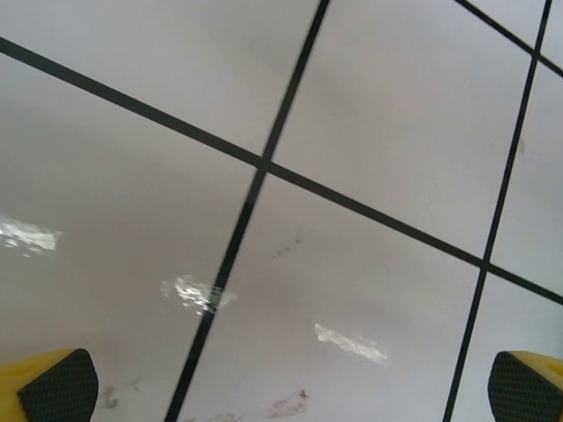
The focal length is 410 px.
<question>When you look at this photo, can you tell me which of the two, pixel (83,326) or pixel (528,85), is positioned farther away from the camera that took it? Return JSON.</question>
<answer>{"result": "pixel (528,85)"}</answer>
<question>From where the camera stands, is pixel (52,276) or pixel (436,147) closer? Return JSON.</question>
<answer>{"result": "pixel (52,276)"}</answer>
<question>distance camera pixel (265,225)
Give it in centimetres. Round it. Return JSON.</question>
<answer>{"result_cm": 13}</answer>
